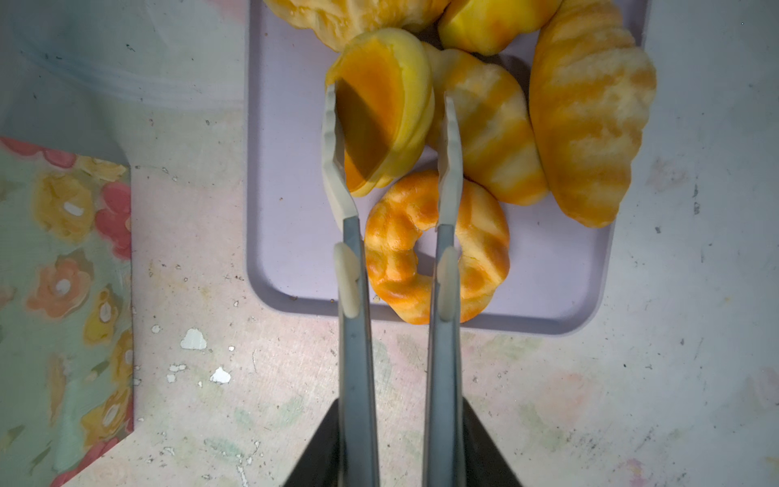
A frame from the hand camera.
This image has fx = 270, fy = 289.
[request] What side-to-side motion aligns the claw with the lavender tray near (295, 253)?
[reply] 0.076 meters to the left
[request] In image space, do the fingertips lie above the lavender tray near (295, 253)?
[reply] no
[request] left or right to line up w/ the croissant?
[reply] right
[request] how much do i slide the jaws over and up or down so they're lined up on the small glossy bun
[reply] 0.000 meters to the left; 0.078 meters up
